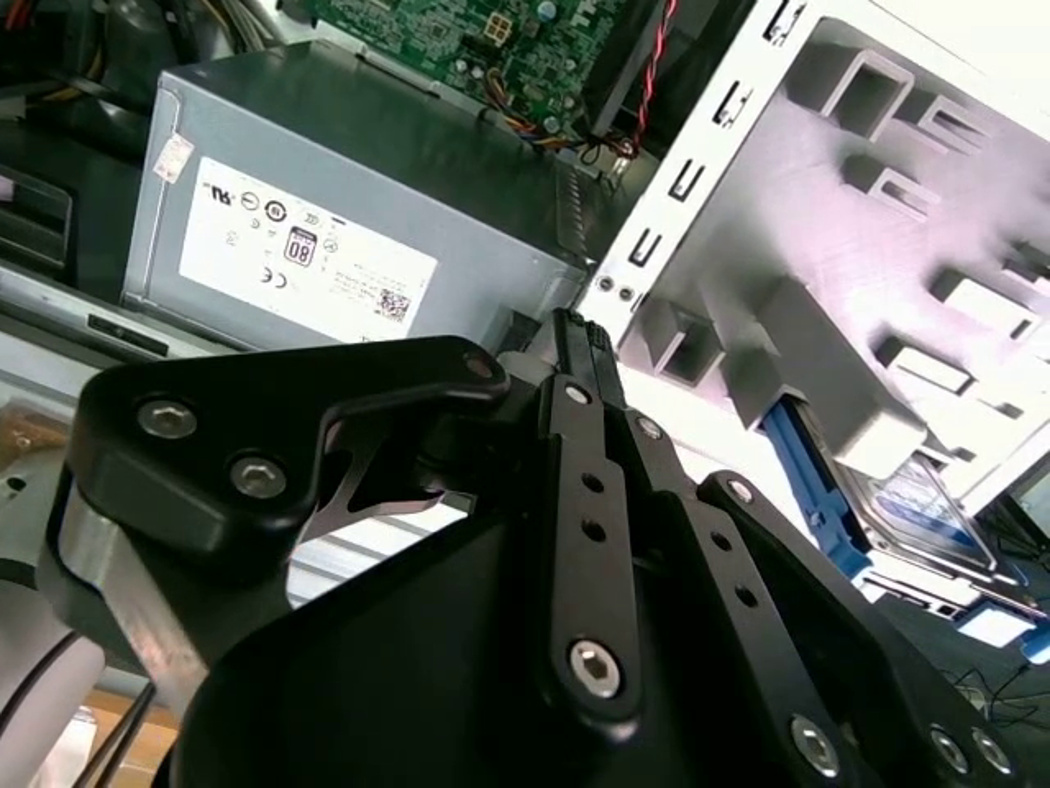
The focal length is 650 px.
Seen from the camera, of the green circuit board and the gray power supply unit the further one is the green circuit board.
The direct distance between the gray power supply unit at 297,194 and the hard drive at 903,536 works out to 28.7 cm.
